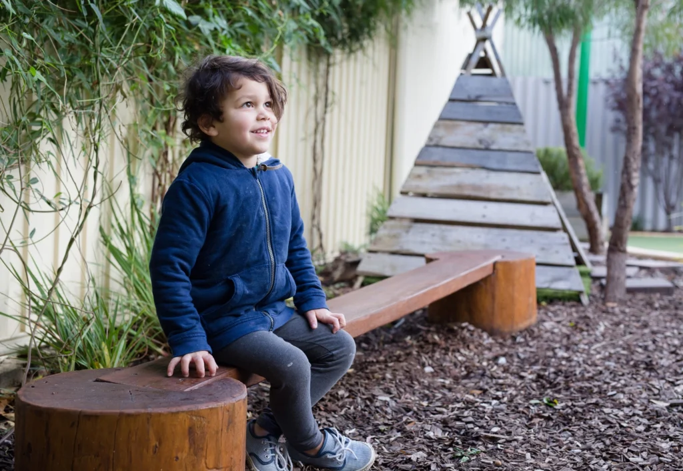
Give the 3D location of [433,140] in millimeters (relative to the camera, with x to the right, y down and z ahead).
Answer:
(642, -665, 5059)

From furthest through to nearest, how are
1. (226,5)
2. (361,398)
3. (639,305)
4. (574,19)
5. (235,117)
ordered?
1. (574,19)
2. (639,305)
3. (226,5)
4. (361,398)
5. (235,117)

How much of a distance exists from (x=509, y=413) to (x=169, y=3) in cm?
184

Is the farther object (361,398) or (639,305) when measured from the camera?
(639,305)

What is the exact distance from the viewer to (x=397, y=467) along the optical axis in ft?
7.12

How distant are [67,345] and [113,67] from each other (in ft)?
3.39

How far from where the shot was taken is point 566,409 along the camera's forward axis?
2684mm

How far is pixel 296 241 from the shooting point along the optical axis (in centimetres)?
217

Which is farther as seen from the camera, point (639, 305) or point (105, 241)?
point (639, 305)

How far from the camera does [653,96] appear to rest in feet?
41.7

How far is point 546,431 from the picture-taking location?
2492 mm

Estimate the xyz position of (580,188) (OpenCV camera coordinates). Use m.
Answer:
(2.09, -0.41, 6.32)

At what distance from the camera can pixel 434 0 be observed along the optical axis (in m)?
7.56

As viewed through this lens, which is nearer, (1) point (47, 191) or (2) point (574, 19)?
(1) point (47, 191)

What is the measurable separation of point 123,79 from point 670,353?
9.07 ft

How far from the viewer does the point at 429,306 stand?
3930mm

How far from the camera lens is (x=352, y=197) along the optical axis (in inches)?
240

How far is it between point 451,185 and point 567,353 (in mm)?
1701

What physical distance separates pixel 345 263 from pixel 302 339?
2.95m

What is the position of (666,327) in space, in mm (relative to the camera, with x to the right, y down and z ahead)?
(1810, 514, 4023)

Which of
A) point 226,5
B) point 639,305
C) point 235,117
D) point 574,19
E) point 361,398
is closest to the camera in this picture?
point 235,117

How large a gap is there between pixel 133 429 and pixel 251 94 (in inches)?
35.9

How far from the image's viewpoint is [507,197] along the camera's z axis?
4738 mm
